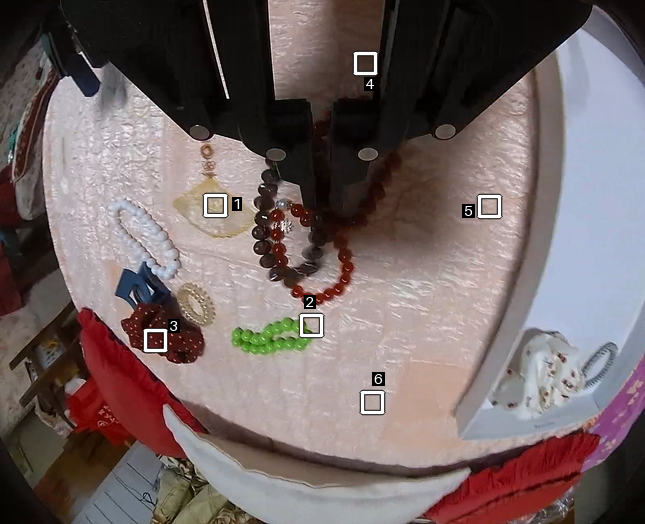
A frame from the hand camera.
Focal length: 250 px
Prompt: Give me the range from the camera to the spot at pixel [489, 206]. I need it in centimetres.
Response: 11.3

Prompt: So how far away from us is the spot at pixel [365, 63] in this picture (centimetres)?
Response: 10.2

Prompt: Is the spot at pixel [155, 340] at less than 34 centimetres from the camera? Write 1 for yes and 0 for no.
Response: 1

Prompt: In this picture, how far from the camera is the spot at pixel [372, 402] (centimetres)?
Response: 19.0

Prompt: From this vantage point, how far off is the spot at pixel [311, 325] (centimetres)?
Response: 17.5

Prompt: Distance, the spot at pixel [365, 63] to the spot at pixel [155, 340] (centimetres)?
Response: 26.2

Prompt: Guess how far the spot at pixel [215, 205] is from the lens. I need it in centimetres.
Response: 16.0

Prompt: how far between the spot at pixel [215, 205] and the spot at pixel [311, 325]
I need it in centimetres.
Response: 11.0

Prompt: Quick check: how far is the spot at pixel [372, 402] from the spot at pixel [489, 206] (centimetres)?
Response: 18.0

